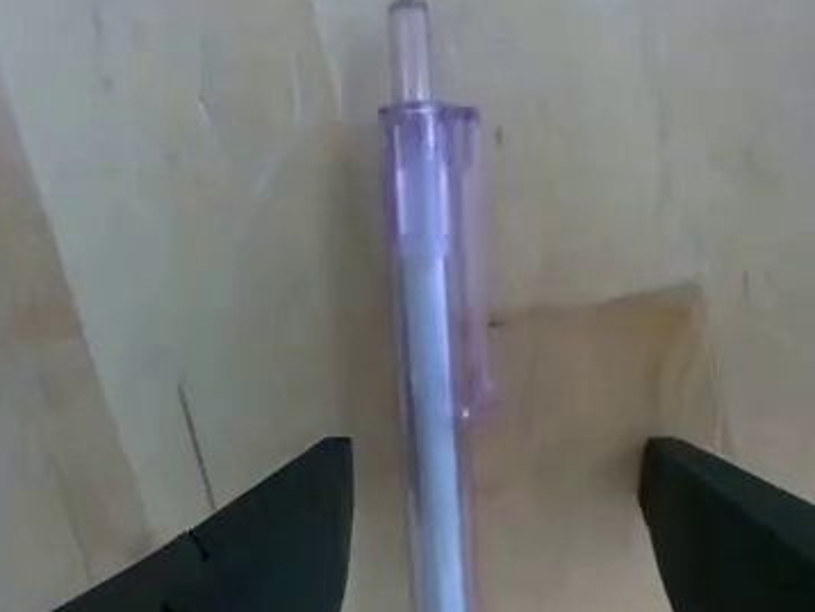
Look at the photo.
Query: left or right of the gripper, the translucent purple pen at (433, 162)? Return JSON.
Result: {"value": "left"}
